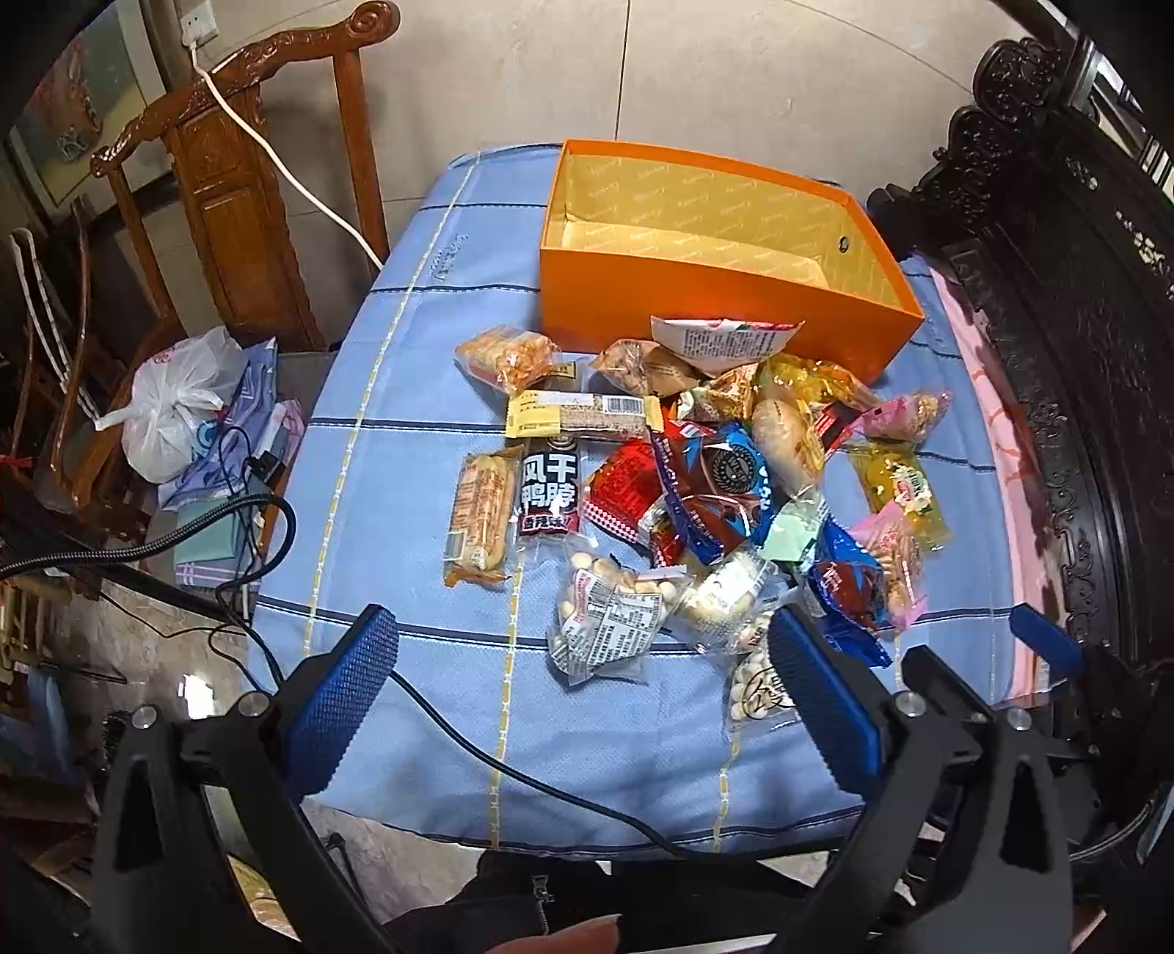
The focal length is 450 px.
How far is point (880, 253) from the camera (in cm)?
32.5
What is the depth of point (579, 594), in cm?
24.6
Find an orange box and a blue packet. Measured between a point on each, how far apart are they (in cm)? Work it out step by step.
Orange box: at (650, 230), depth ≈ 44.8 cm
Blue packet: at (719, 501), depth ≈ 24.1 cm
Difference in the image plane ≈ 29.6 cm
Depth difference = 44.8 − 24.1 = 20.7 cm
Straight-line distance = √(difference in the image plane² + depth difference²) = √(29.6² + 20.7²) = 36.1 cm
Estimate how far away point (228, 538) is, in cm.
50.7
